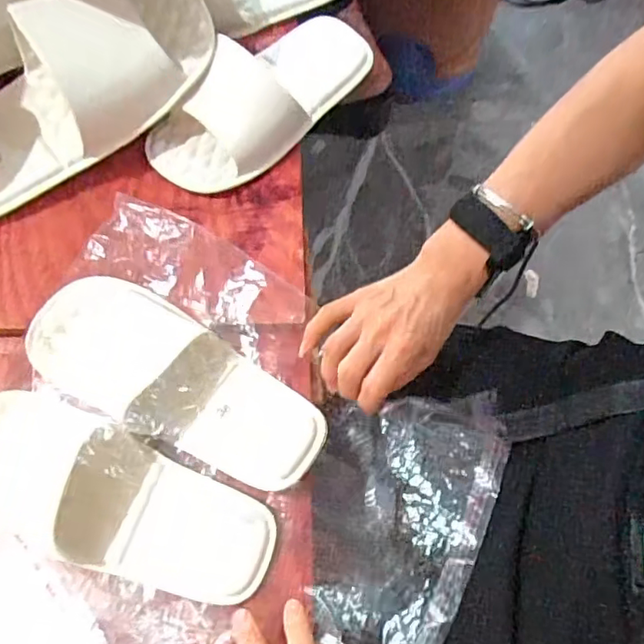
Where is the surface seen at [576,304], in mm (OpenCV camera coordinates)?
(456, -27, 991)

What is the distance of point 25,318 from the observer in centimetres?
46.0

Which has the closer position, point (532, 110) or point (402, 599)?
point (402, 599)

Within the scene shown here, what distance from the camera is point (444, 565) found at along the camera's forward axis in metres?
0.39

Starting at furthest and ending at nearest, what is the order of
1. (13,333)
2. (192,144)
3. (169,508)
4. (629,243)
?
(629,243) → (192,144) → (13,333) → (169,508)

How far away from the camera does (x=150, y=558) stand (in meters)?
0.39

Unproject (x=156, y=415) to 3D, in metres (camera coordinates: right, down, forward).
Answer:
(-0.108, 0.063, 0.372)

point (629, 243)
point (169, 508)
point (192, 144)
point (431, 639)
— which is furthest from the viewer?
point (629, 243)

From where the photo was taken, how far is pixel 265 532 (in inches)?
15.64

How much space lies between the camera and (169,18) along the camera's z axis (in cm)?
49.0

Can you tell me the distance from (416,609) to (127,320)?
30.1cm

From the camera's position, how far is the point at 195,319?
44.7 cm

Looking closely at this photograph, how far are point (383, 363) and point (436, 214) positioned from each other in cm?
68.9

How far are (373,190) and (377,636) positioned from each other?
0.81 m

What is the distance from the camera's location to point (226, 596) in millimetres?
376

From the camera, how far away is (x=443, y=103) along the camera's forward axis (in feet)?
3.56

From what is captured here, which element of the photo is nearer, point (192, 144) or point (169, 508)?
point (169, 508)

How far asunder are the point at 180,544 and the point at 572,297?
843mm

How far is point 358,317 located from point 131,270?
18.6 centimetres

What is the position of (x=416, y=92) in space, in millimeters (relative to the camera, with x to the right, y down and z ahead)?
(171, -398, 1056)

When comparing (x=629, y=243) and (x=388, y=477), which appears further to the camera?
(x=629, y=243)

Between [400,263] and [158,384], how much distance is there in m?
0.69

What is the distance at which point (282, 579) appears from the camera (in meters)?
0.39
